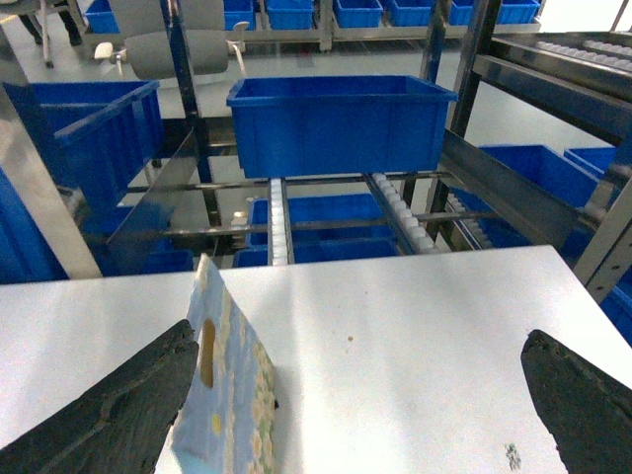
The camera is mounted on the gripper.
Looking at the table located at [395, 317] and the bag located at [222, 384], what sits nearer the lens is the bag.
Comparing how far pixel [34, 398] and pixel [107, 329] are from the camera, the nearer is pixel [34, 398].
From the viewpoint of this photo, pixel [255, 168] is 84.4 centimetres away.
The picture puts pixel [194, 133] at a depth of 101.7 centimetres.
